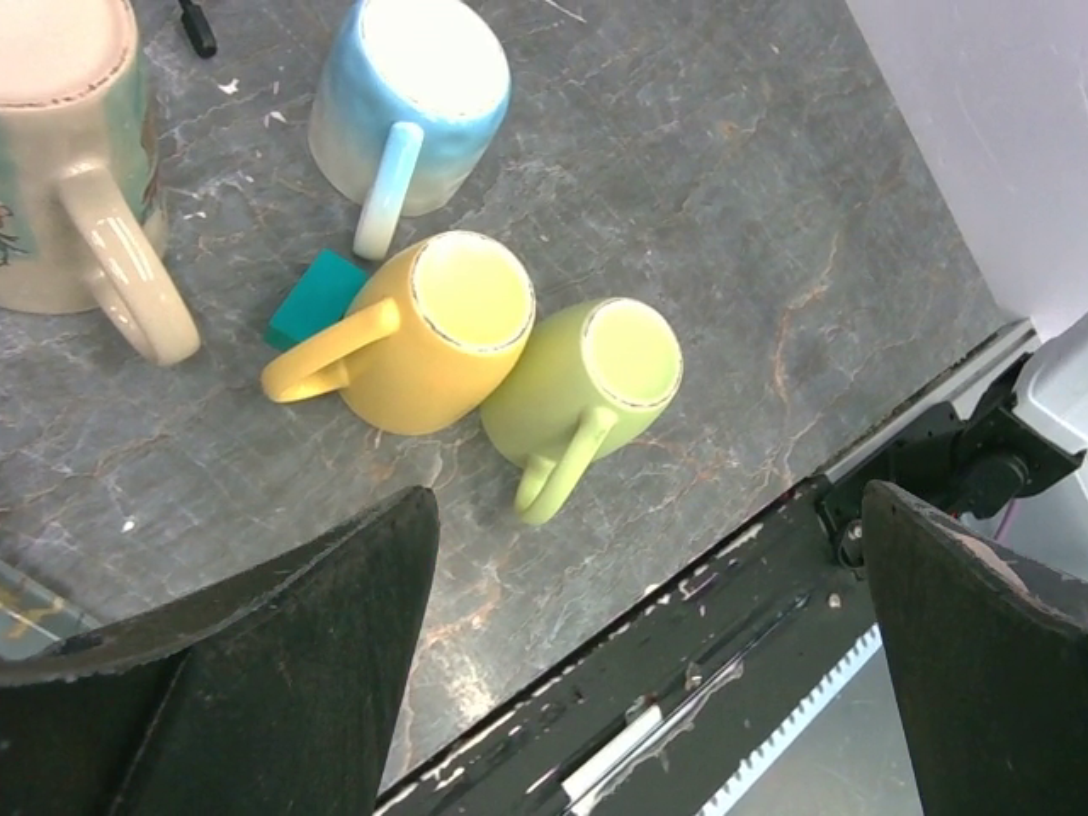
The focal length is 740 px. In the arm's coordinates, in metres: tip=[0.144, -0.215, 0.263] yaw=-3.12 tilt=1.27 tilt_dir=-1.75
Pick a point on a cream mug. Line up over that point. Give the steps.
Cream mug: pixel (41, 140)
Spot straight below the gripper: (361, 592)
Error right in the image ≈ -0.134 m
Error up in the image ≈ 0.119 m
Image right, in the arm's axes = (cos(yaw), sin(yaw)) = (cos(-3.12), sin(-3.12)) = (-1.000, -0.022)
Image up, in the arm's axes = (-sin(yaw), cos(yaw)) = (0.022, -1.000)
Move = error right × image right + error up × image up = -0.134 × (-1.000, -0.022) + 0.119 × (0.022, -1.000) = (0.137, -0.116) m
Target = tip + move = (0.144, -0.215) + (0.137, -0.116) = (0.281, -0.331) m
Distance to move = √(0.137² + (-0.116)²) = 0.180 m
Lined up before moving (within 0.02 m)? 0.180 ≥ 0.02, so no
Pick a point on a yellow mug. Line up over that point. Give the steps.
Yellow mug: pixel (417, 356)
Spot straight below the gripper: (361, 592)
Error right in the image ≈ -0.006 m, after correcting for the viewing angle (in raw pixels, the point is right of the landing spot)
Error up in the image ≈ 0.091 m
Image right, in the arm's axes = (cos(yaw), sin(yaw)) = (cos(-3.12), sin(-3.12)) = (-1.000, -0.022)
Image up, in the arm's axes = (-sin(yaw), cos(yaw)) = (0.022, -1.000)
Move = error right × image right + error up × image up = -0.006 × (-1.000, -0.022) + 0.091 × (0.022, -1.000) = (0.008, -0.091) m
Target = tip + move = (0.144, -0.215) + (0.008, -0.091) = (0.152, -0.306) m
Distance to move = √(0.008² + (-0.091)²) = 0.091 m
Lined up before moving (within 0.02 m)? 0.091 ≥ 0.02, so no
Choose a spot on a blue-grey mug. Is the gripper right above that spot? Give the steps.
Blue-grey mug: pixel (412, 101)
Spot straight below the gripper: (361, 592)
Error right in the image ≈ -0.022 m, after correcting for the viewing angle (in raw pixels, the point is right of the landing spot)
Error up in the image ≈ 0.212 m
Image right, in the arm's axes = (cos(yaw), sin(yaw)) = (cos(-3.12), sin(-3.12)) = (-1.000, -0.022)
Image up, in the arm's axes = (-sin(yaw), cos(yaw)) = (0.022, -1.000)
Move = error right × image right + error up × image up = -0.022 × (-1.000, -0.022) + 0.212 × (0.022, -1.000) = (0.027, -0.212) m
Target = tip + move = (0.144, -0.215) + (0.027, -0.212) = (0.171, -0.427) m
Distance to move = √(0.027² + (-0.212)²) = 0.214 m
Lined up (within 0.02 m)? 0.214 ≥ 0.02, so no
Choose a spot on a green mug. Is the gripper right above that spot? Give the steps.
Green mug: pixel (587, 391)
Spot straight below the gripper: (361, 592)
Error right in the image ≈ 0.070 m
Error up in the image ≈ 0.087 m
Image right, in the arm's axes = (cos(yaw), sin(yaw)) = (cos(-3.12), sin(-3.12)) = (-1.000, -0.022)
Image up, in the arm's axes = (-sin(yaw), cos(yaw)) = (0.022, -1.000)
Move = error right × image right + error up × image up = 0.070 × (-1.000, -0.022) + 0.087 × (0.022, -1.000) = (-0.068, -0.089) m
Target = tip + move = (0.144, -0.215) + (-0.068, -0.089) = (0.076, -0.304) m
Distance to move = √((-0.068)² + (-0.089)²) = 0.112 m
Lined up (within 0.02 m)? 0.112 ≥ 0.02, so no
